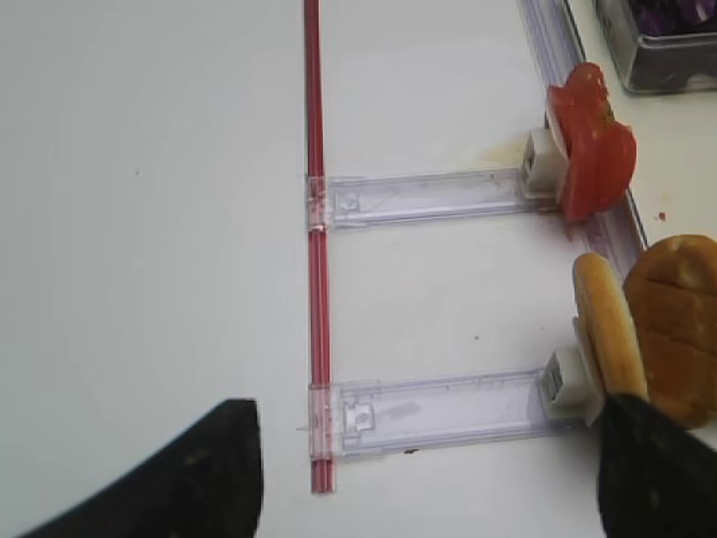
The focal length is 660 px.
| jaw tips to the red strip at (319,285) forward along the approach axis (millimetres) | 251 |
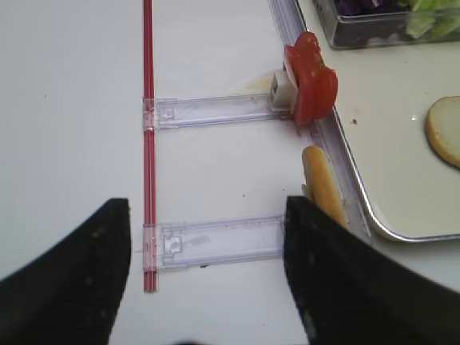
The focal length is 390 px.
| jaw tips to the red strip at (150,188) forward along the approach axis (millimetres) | 218 |
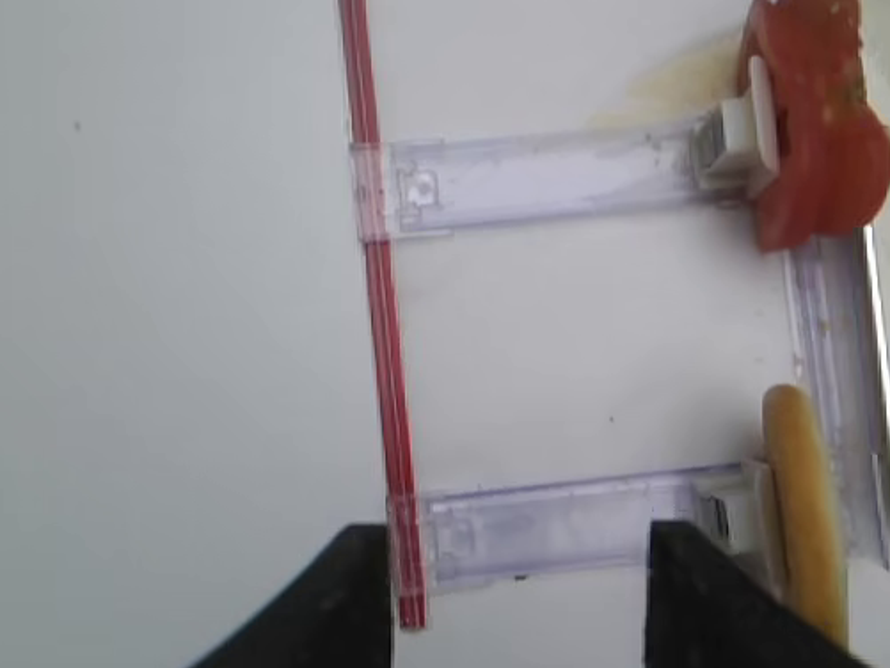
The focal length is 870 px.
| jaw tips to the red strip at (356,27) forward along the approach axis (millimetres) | 271 |
